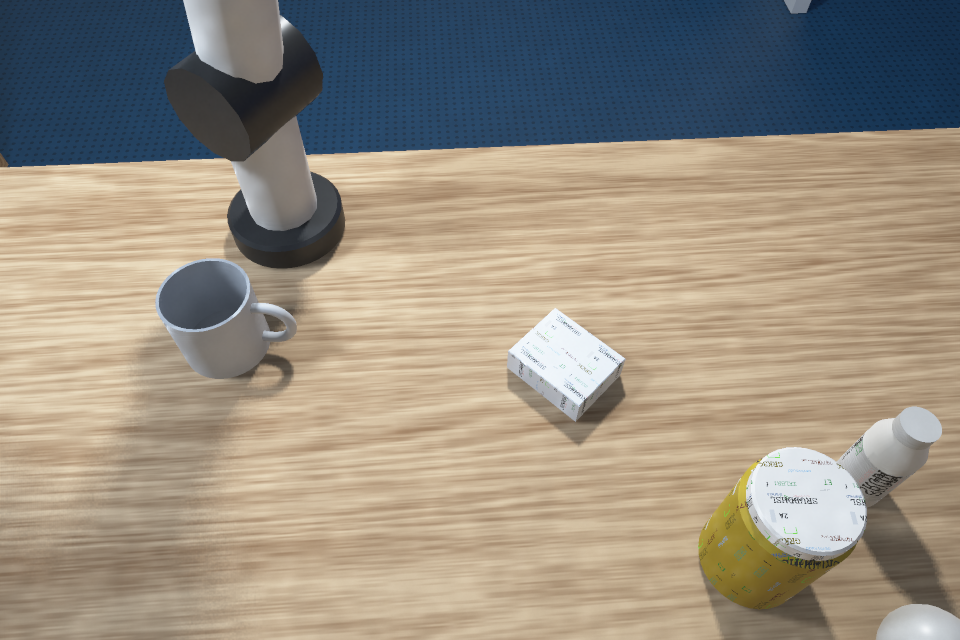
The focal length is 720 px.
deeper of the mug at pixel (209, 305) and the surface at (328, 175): The surface at (328, 175).
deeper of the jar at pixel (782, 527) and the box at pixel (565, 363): The box.
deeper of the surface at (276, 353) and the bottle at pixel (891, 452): The surface at (276, 353).
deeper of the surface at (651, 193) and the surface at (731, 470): The surface at (651, 193).
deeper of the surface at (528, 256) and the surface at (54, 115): The surface at (54, 115).
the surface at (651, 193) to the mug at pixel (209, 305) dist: 0.50 metres.
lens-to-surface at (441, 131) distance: 1.84 metres.
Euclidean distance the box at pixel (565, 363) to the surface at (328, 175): 0.38 metres.
